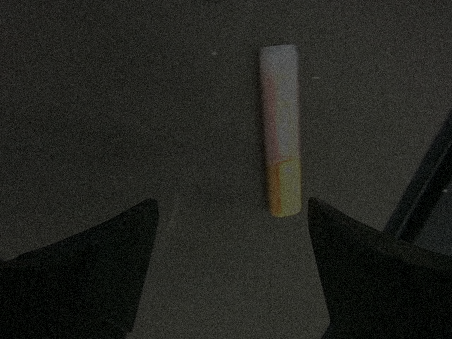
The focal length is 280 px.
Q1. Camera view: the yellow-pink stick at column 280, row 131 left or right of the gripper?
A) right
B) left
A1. A

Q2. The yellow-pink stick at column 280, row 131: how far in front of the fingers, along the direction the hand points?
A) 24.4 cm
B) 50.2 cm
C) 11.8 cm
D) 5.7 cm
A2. D

